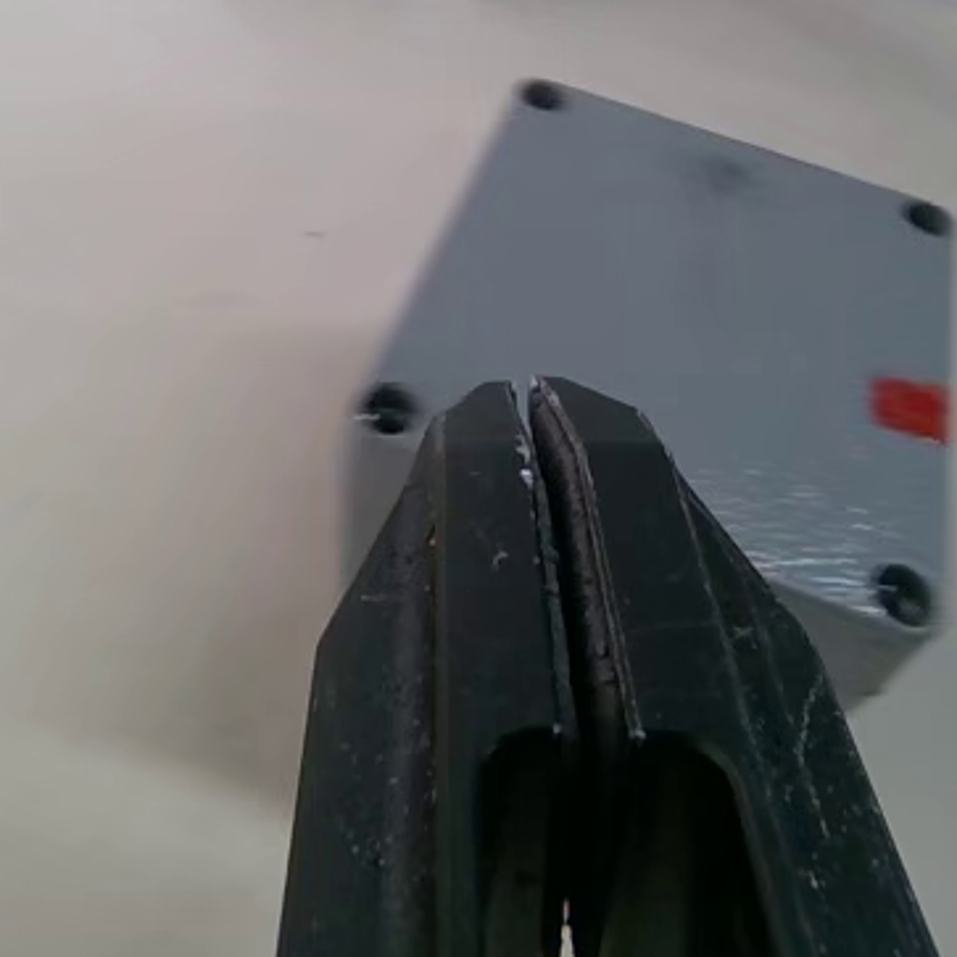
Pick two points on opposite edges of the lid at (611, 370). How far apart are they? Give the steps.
Physical size ~ 7.1 cm
Opposite edges: (399, 315), (948, 458)
Size in pixels = sqrt((948 - 399)**2 + (458 - 315)**2) = 567 px
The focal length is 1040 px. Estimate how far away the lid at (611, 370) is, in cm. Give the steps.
Depth = focal length * physical size / size in pixels = 1040 * 7.1 / 567 = 13.0 cm
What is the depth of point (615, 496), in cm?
7.2
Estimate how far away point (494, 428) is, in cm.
8.1
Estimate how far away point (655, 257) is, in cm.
14.6
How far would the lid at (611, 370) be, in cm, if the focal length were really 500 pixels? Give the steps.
Depth = focal length * physical size / size in pixels = 500 * 7.1 / 567 = 6.3 cm
